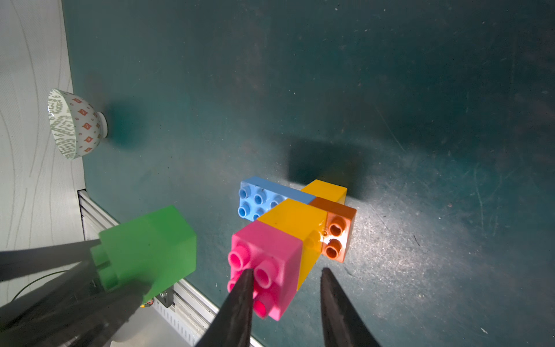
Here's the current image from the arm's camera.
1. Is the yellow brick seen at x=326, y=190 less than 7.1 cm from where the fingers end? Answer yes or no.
no
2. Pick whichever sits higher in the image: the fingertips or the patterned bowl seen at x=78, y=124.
the patterned bowl seen at x=78, y=124
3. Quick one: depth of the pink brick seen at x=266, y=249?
about 9.0 cm
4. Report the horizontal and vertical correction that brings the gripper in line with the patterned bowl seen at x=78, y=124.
35.4 cm to the left, 0.4 cm up
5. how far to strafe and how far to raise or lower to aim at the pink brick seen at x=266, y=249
0.7 cm to the left, 1.7 cm up
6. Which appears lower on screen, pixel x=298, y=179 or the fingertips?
the fingertips
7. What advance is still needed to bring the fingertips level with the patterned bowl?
about 26.7 cm
